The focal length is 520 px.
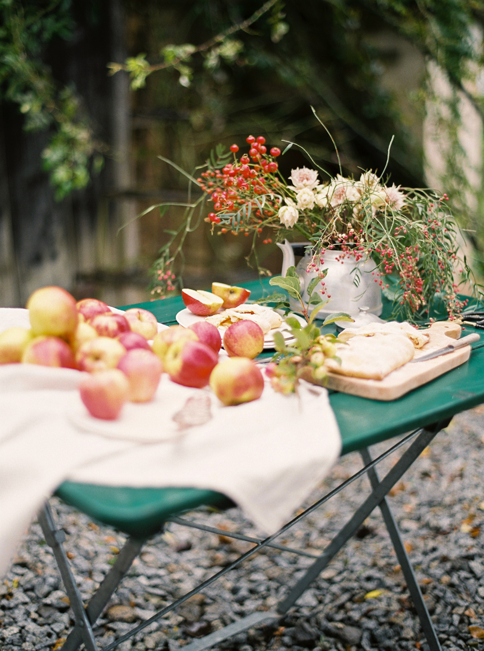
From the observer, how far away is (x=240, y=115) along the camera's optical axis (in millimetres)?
3793

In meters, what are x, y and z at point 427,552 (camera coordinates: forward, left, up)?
(1.96, -0.70, -0.85)

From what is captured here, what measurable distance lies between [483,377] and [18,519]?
932 millimetres

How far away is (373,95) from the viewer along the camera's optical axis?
12.3 ft

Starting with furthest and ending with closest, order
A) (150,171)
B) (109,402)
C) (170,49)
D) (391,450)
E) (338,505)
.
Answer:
1. (150,171)
2. (170,49)
3. (338,505)
4. (391,450)
5. (109,402)

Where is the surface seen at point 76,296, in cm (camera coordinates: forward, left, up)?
(332, 106, 18)

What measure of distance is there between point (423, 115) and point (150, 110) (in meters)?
1.99

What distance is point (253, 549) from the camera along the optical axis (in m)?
1.19

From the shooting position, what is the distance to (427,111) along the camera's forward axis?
3.88 m

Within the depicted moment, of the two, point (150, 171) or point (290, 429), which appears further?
point (150, 171)

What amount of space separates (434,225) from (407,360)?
0.46m

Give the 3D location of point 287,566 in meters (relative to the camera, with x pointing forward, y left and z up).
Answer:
(1.90, -0.17, -0.88)

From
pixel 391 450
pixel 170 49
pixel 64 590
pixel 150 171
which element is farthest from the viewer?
pixel 150 171

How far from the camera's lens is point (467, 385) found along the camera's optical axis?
1083mm

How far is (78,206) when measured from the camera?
127 inches

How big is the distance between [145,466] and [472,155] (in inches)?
161

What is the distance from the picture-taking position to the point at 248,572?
1.87 metres

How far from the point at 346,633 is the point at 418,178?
316 centimetres

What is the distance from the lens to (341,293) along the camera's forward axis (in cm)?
145

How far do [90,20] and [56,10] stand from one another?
0.21m

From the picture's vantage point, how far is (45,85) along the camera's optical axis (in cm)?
286

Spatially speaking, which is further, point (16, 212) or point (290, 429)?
point (16, 212)

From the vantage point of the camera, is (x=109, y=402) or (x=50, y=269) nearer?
(x=109, y=402)
